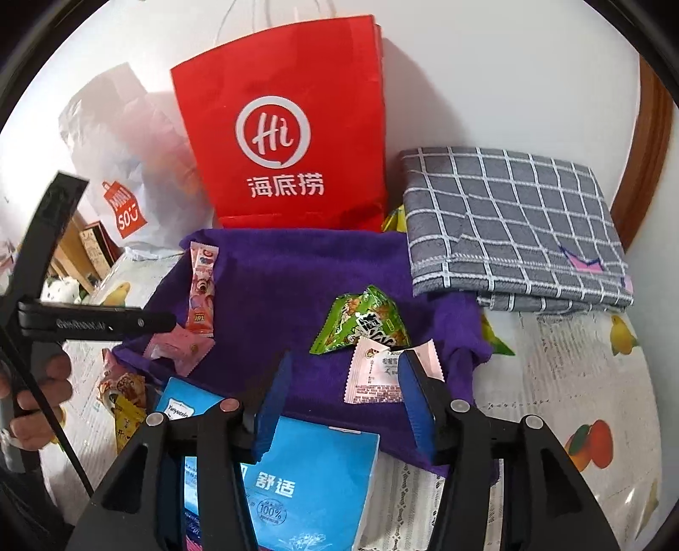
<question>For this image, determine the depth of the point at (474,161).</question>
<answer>11.6 in</answer>
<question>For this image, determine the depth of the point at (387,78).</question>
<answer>10.0 in</answer>
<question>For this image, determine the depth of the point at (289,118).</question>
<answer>8.4 in</answer>
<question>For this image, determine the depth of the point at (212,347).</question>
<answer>9.2 in</answer>
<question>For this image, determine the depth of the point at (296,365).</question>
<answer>8.5 in</answer>
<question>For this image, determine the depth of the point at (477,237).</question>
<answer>9.3 in</answer>
